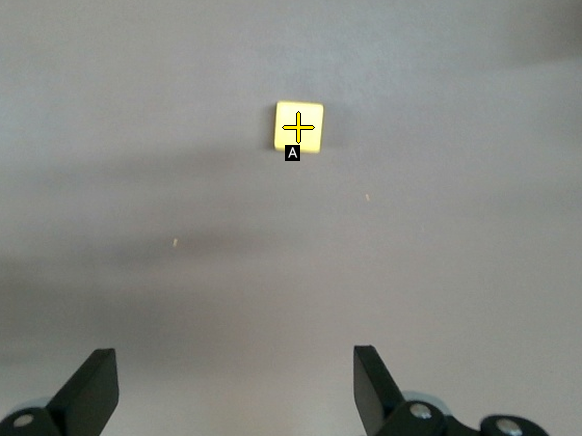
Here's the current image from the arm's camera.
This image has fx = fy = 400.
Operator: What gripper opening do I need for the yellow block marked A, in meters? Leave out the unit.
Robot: 0.054
